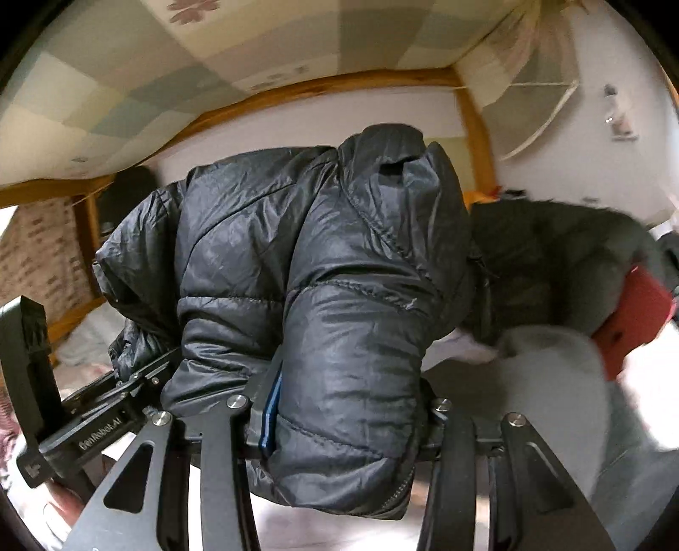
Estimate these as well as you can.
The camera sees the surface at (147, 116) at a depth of 55.6 centimetres.
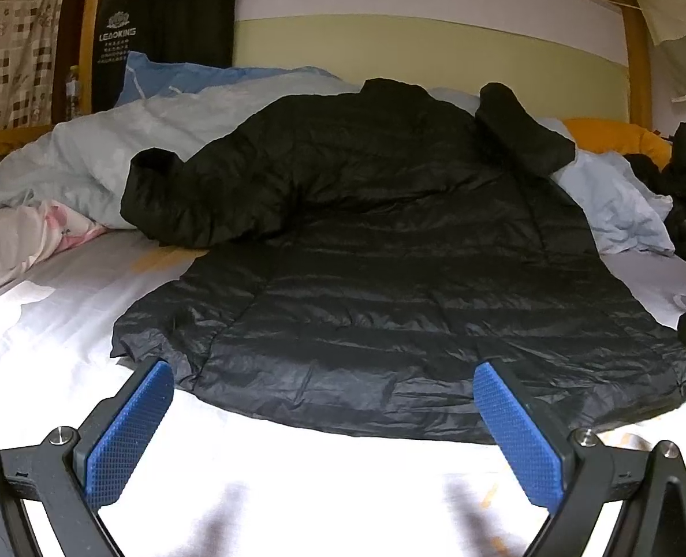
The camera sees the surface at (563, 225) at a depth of 43.6 centimetres.
